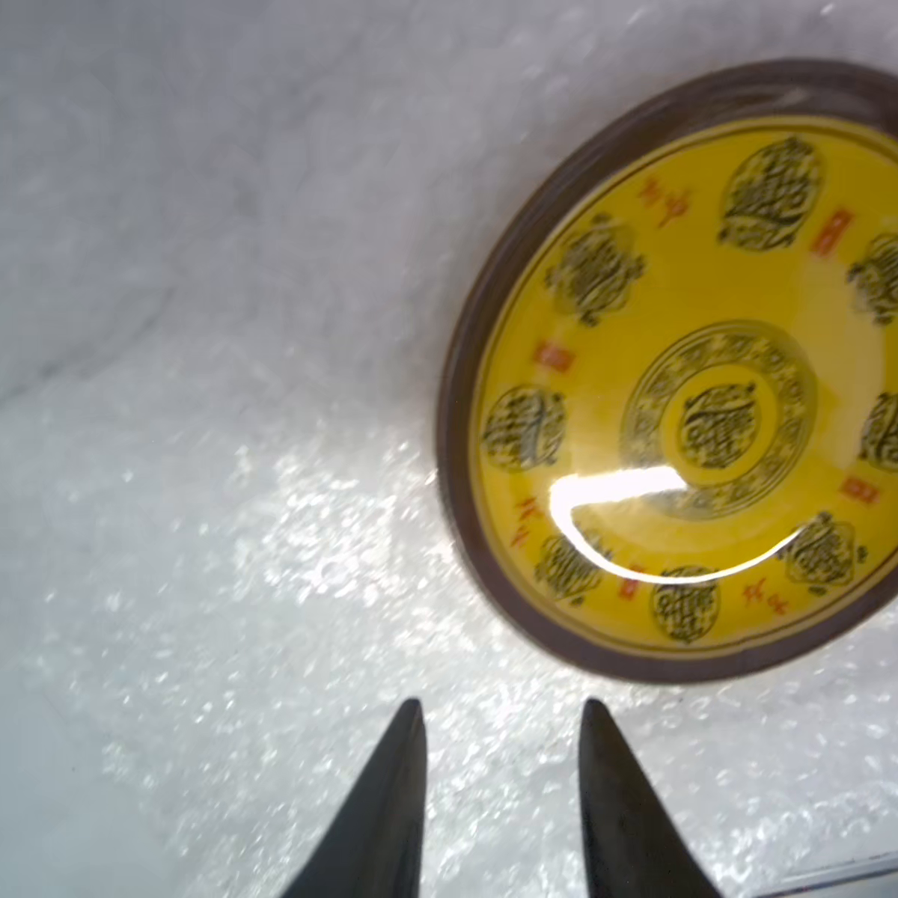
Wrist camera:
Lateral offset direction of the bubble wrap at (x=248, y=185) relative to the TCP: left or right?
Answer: left
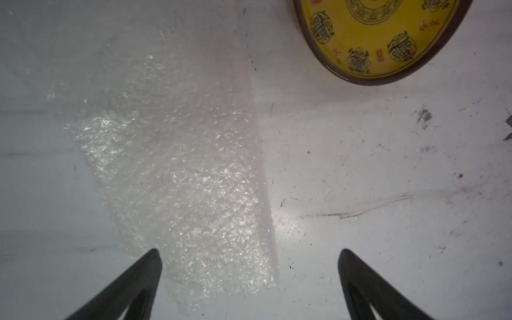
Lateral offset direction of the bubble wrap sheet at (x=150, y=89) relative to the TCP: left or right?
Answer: left
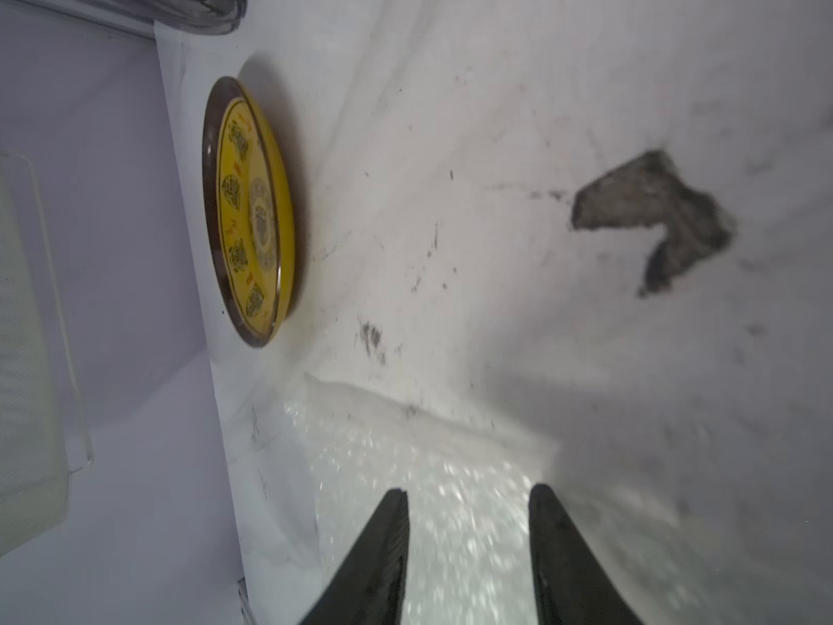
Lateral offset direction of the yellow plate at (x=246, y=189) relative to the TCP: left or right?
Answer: left
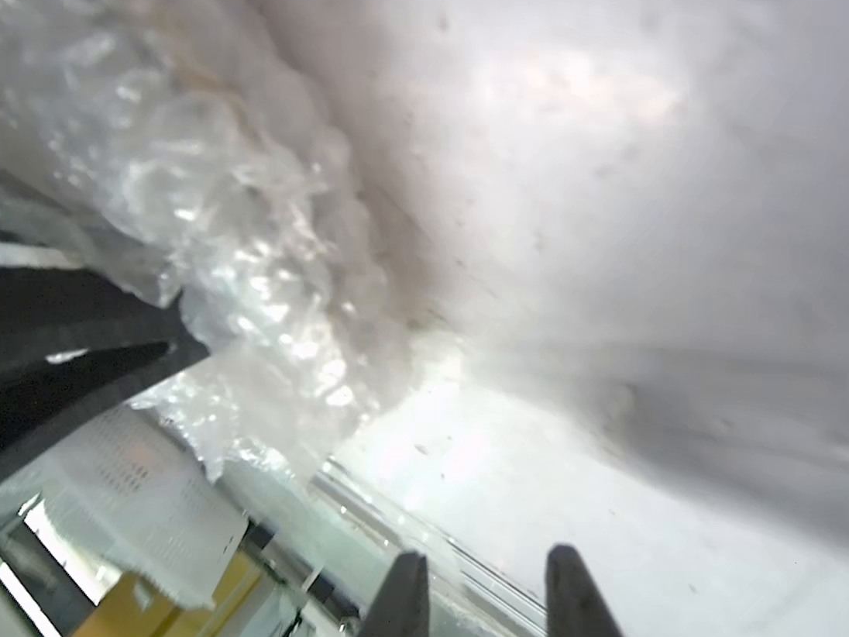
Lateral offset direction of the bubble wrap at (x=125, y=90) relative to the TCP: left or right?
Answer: left
